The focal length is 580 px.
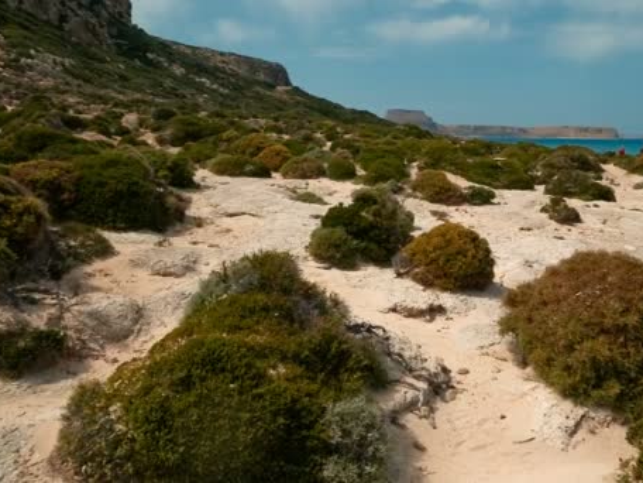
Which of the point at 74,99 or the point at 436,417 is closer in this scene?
the point at 436,417

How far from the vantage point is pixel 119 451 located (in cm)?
535

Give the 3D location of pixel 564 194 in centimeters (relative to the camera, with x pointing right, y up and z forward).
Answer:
(966, 188, 2273)

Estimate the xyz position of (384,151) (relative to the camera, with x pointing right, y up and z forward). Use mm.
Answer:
(2953, 4200, 27299)

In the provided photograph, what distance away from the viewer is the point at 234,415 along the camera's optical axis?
535 centimetres

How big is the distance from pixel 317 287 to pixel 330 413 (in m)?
4.05

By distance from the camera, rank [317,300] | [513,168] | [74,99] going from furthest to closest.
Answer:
1. [74,99]
2. [513,168]
3. [317,300]

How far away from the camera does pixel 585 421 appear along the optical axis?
687cm

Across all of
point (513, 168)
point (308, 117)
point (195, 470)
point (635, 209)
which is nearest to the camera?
point (195, 470)

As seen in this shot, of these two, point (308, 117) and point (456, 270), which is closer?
point (456, 270)

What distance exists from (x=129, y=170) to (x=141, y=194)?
1.06m

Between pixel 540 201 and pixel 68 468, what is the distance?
59.8 feet

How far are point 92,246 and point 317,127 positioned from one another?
102ft

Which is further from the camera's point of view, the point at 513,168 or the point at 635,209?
the point at 513,168

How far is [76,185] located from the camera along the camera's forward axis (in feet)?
44.3

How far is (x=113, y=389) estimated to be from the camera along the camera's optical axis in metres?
5.98

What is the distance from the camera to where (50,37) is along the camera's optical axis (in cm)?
6178

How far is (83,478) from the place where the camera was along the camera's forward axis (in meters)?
5.47

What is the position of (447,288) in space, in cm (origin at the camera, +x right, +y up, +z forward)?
(239, -89, 1092)

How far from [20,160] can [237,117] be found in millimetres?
26149

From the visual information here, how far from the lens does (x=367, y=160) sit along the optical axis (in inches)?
1006

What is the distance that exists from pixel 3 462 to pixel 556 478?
5.49 m

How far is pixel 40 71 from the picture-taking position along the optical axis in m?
48.8
